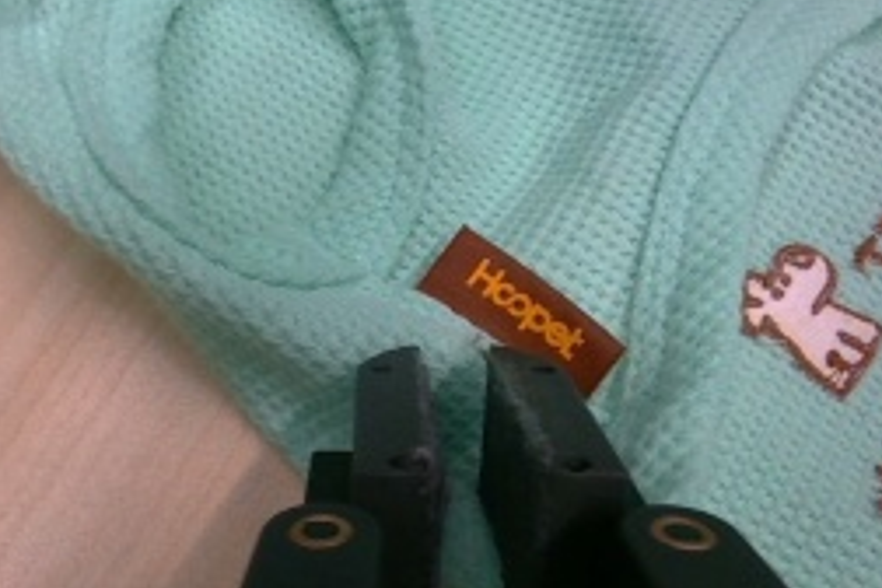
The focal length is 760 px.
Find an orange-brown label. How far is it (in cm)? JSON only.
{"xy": [523, 313], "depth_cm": 9.6}
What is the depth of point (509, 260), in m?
0.097
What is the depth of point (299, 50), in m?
0.121
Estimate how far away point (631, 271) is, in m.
0.103
